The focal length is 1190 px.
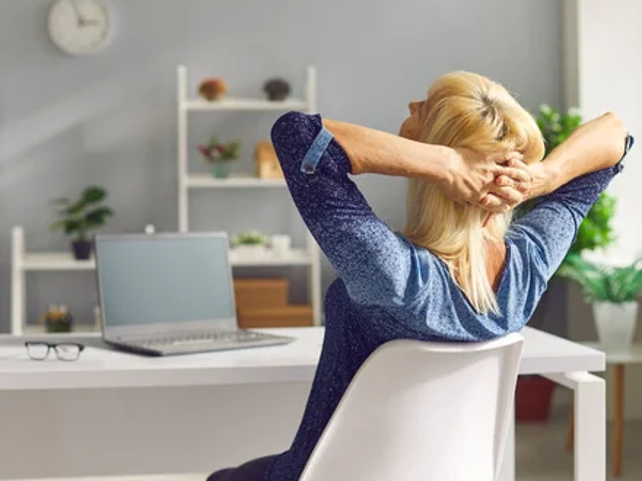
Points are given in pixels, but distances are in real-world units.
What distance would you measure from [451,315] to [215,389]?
4.39ft

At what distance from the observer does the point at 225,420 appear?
3035 mm

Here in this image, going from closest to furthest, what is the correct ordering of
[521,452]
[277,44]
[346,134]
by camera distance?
[346,134]
[521,452]
[277,44]

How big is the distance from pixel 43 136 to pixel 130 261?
10.5ft

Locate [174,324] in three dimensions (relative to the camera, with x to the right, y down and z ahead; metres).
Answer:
(-0.36, 0.20, 2.88)

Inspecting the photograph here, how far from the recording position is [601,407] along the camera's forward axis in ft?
8.07

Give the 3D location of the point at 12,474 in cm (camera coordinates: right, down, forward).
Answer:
(-79, 60, 306)

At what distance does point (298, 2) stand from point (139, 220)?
136 cm

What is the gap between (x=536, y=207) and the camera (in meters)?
2.15

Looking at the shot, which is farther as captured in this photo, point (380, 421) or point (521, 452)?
point (521, 452)

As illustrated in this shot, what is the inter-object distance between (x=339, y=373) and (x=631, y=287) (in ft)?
11.0

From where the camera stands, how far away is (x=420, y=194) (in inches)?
73.0

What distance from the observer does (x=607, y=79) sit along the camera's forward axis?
5.92 m

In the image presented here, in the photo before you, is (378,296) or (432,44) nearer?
(378,296)

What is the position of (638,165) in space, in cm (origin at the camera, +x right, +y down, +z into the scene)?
(159, -38, 591)

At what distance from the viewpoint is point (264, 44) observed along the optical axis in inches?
235

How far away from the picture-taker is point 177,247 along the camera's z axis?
2918mm

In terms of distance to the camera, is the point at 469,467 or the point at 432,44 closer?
the point at 469,467

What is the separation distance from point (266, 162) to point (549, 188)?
372 centimetres

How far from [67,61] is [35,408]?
124 inches

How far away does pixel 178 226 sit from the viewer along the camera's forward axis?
19.4 ft

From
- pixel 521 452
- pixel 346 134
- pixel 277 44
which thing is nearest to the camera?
pixel 346 134

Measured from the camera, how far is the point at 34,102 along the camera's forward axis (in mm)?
5875
